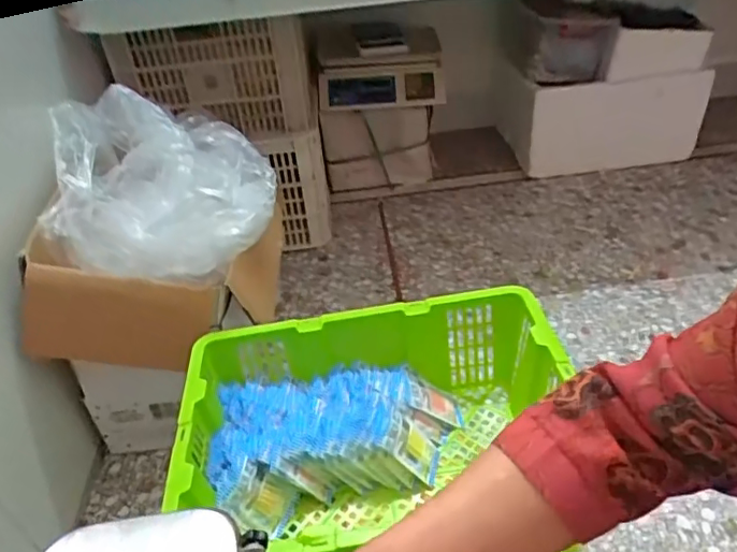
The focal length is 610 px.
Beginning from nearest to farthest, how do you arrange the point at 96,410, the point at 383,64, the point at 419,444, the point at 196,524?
1. the point at 196,524
2. the point at 419,444
3. the point at 96,410
4. the point at 383,64

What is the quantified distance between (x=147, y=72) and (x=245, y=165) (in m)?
0.434

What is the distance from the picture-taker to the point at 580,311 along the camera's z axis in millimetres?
1350

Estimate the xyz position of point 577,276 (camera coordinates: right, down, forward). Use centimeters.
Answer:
(50.4, 0.1, 146.3)

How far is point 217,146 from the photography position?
1.091 metres

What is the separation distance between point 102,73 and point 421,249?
865 mm

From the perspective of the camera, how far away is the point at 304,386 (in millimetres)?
865

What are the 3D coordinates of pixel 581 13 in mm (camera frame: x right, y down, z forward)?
(560, -689, 1593)

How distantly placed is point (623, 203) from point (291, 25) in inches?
41.79

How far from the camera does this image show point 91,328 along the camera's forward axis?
879mm

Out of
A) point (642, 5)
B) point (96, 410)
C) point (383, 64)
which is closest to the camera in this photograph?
point (96, 410)

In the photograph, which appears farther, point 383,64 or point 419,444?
point 383,64

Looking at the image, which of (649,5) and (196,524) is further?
(649,5)

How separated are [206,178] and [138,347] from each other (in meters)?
0.279

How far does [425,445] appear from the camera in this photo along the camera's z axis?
32.62 inches

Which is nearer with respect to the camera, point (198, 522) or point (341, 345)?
point (198, 522)

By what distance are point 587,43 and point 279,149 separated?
939 millimetres

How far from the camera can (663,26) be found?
1.593 metres

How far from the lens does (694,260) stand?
1440mm

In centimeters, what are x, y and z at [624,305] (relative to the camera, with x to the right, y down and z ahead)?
(57.0, 6.6, 134.9)

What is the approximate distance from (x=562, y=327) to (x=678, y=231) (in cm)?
50.0

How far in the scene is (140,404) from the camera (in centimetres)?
103.4

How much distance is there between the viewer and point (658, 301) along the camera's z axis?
134.4 cm
